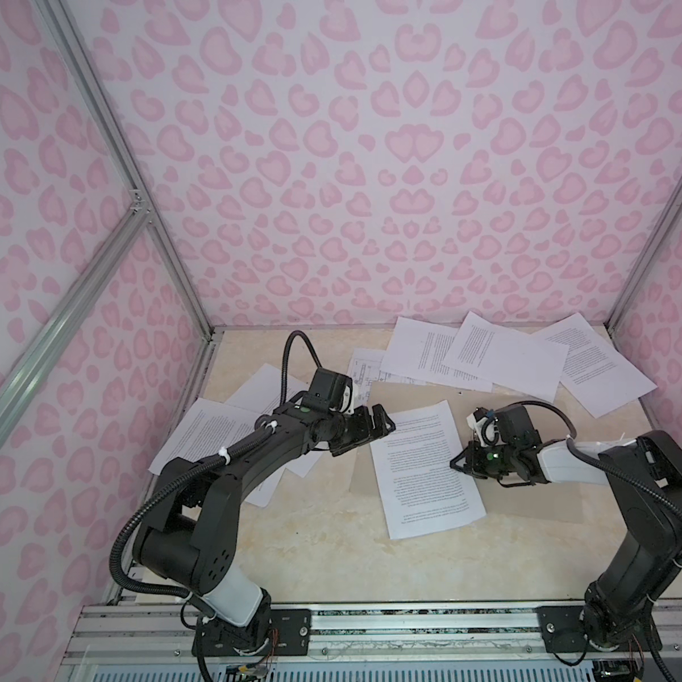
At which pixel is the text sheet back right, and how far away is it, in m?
(596, 370), 1.125 m
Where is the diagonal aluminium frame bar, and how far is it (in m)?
(113, 243), 0.842 m
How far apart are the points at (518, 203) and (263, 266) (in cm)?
65.2
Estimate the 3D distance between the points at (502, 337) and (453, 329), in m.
0.14
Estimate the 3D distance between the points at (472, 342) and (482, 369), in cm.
9.2
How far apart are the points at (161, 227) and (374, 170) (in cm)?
51.5
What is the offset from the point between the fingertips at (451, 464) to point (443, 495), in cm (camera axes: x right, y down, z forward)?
-2.4, 5.6, -4.4
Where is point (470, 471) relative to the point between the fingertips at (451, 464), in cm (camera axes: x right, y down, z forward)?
2.1, -1.1, -10.7
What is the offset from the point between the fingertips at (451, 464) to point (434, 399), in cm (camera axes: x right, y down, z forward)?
-2.7, -13.5, 10.7
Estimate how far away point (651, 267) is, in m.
1.08
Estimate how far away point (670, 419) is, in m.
1.03
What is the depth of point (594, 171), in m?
0.93
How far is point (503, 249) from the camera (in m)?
1.08
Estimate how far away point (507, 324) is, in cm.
126.2
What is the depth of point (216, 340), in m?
1.25
